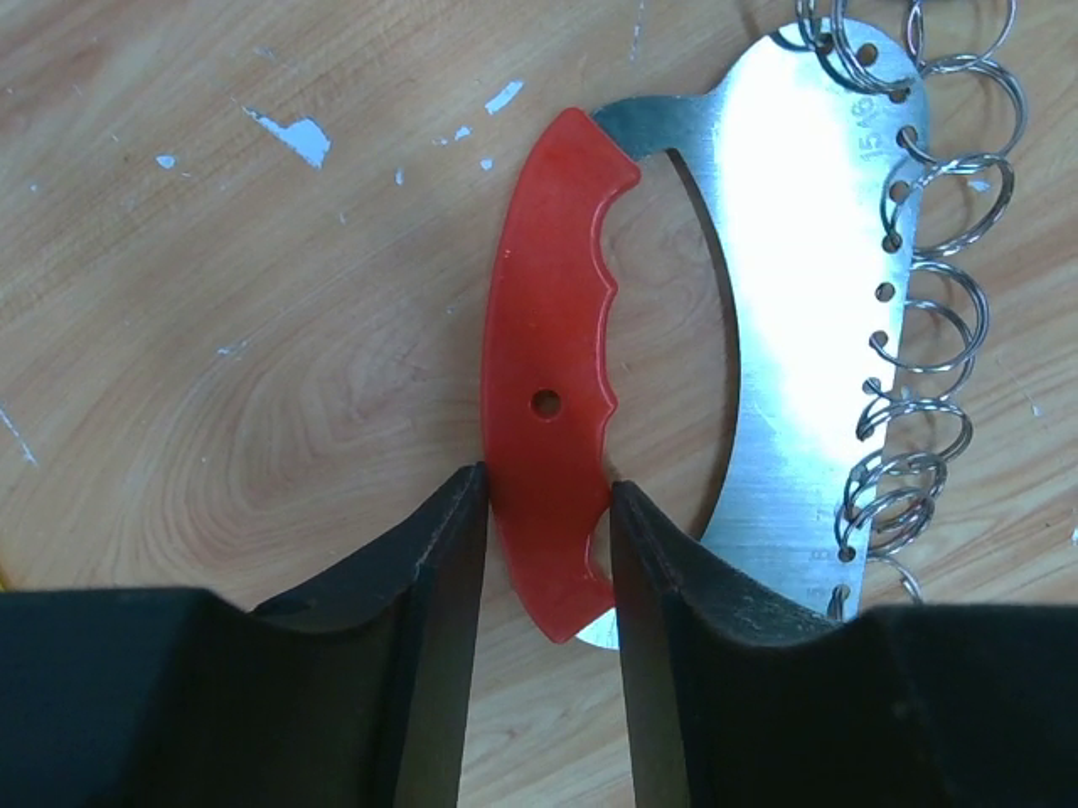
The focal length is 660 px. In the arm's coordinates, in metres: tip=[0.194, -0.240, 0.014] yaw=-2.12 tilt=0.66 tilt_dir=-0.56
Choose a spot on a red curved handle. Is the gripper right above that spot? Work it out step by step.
Red curved handle: at (548, 396)
Spot straight below the gripper: (546, 491)
Error right in the picture ≈ 0.000 m
Error up in the picture ≈ 0.022 m
Picture right, in the arm's axes = (cos(yaw), sin(yaw)) = (cos(-2.12), sin(-2.12)) = (-0.522, -0.853)
Picture up, in the arm's axes = (-sin(yaw), cos(yaw)) = (0.853, -0.522)
Move = error right × picture right + error up × picture up = 0.000 × (-0.522, -0.853) + 0.022 × (0.853, -0.522) = (0.019, -0.011) m
Goal = tip + move = (0.194, -0.240) + (0.019, -0.011) = (0.213, -0.251) m
Distance to move = √(0.019² + (-0.011)²) = 0.022 m
Lined up (within 0.02 m)? 0.022 ≥ 0.02, so no
